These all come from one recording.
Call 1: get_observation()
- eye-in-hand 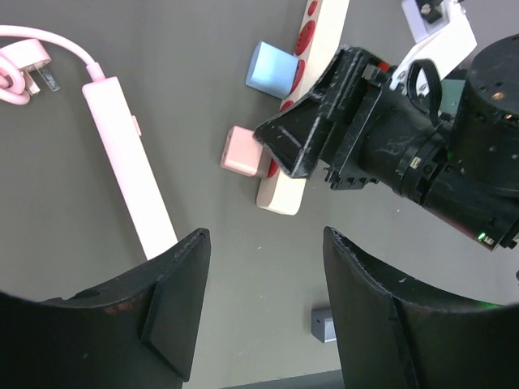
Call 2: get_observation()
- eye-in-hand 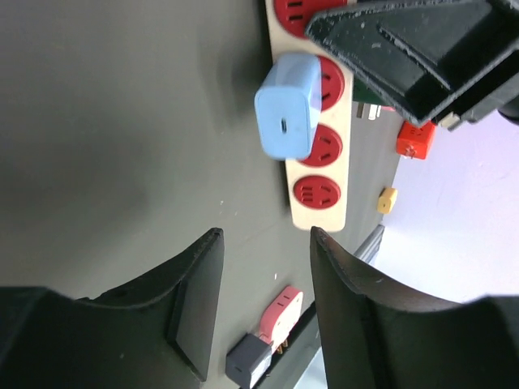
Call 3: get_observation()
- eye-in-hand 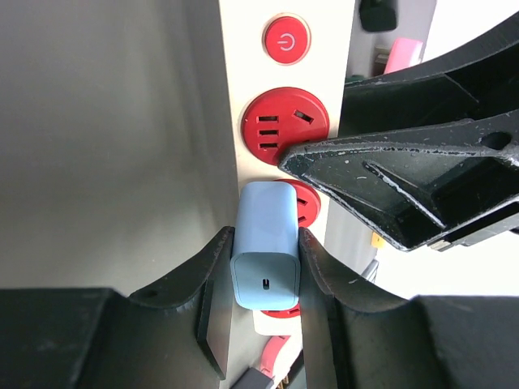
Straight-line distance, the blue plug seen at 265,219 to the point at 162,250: 3 in.
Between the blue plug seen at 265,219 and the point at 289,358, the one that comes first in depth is the blue plug seen at 265,219.
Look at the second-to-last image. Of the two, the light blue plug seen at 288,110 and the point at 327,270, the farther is the light blue plug seen at 288,110.
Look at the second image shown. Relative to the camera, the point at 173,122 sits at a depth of 6 in.
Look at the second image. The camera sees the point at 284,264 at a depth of 13 in.
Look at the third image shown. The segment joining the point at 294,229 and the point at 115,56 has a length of 4 in.
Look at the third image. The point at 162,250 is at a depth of 6 in.
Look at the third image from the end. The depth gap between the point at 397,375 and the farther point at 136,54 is 9 in.
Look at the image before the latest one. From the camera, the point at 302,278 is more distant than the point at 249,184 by 7 in.
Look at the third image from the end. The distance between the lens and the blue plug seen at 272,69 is 12 in.
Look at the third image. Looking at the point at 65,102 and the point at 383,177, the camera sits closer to the point at 65,102.
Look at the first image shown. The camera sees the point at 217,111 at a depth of 13 in.
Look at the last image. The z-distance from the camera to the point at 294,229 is 5 in.
